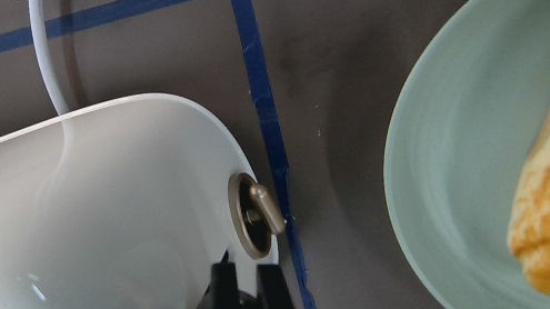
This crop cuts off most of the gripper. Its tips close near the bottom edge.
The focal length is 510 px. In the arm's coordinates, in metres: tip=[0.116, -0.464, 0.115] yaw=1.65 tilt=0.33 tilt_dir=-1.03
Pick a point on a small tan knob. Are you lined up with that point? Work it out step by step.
Small tan knob: at (251, 216)
Going straight down, the gripper lands at: (295, 171)
Gap right in the picture ~ -0.012 m
Gap up in the picture ~ -0.005 m
Picture right, in the arm's axes = (cos(yaw), sin(yaw)) = (cos(1.65), sin(1.65)) = (-0.079, 0.997)
Picture up, in the arm's axes = (-sin(yaw), cos(yaw)) = (-0.997, -0.079)
Move = gap right * picture right + gap up * picture up = -0.012 * (-0.079, 0.997) + (-0.005) * (-0.997, -0.079) = (0.006, -0.012) m
Target = tip + move = (0.116, -0.464) + (0.006, -0.012) = (0.122, -0.476) m
Length of the move = sqrt(0.006**2 + (-0.012)**2) = 0.013 m
Lined up (within 0.02 m)? 0.013 < 0.02, so yes
